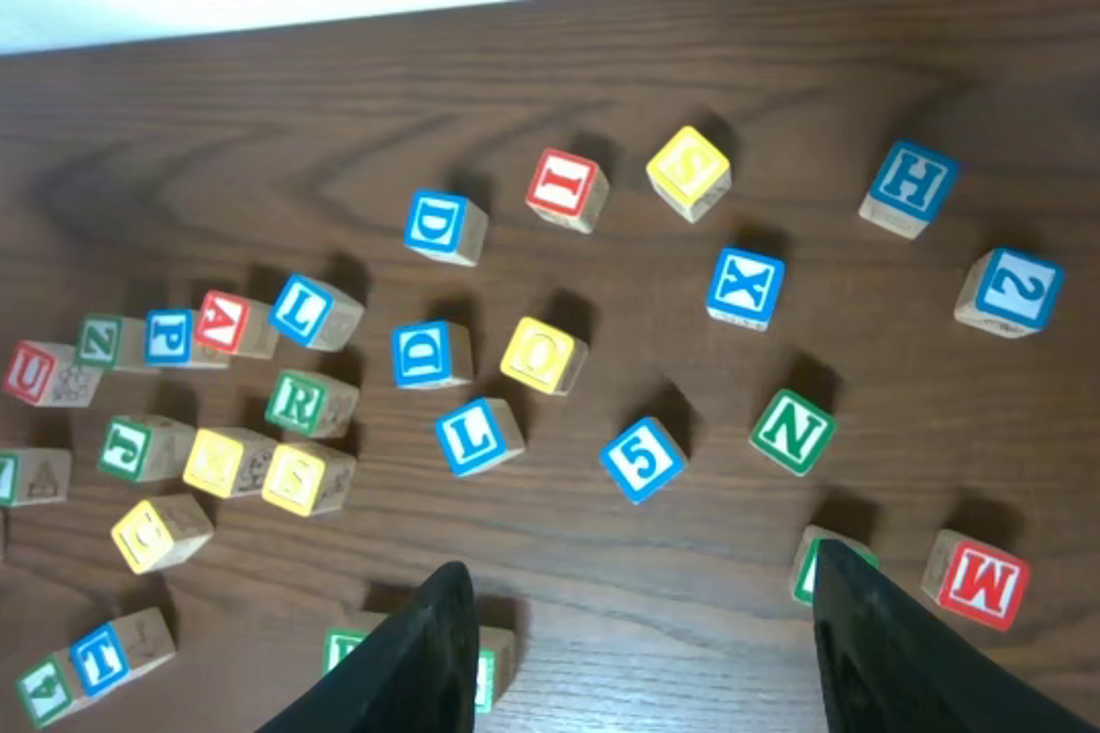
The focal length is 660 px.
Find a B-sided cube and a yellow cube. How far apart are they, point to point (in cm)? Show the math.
B-sided cube: at (1013, 282), depth ≈ 28.5 cm
Yellow cube: at (542, 359), depth ≈ 32.1 cm
Difference in the image plane ≈ 21.1 cm
Depth difference = 32.1 - 28.5 = 3.6 cm
Distance = √(difference in the image plane² + depth difference²) = √(21.1² + 3.6²) = 21.4 cm
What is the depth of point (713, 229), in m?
0.342
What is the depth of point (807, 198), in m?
0.335
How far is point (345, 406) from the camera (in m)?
0.361
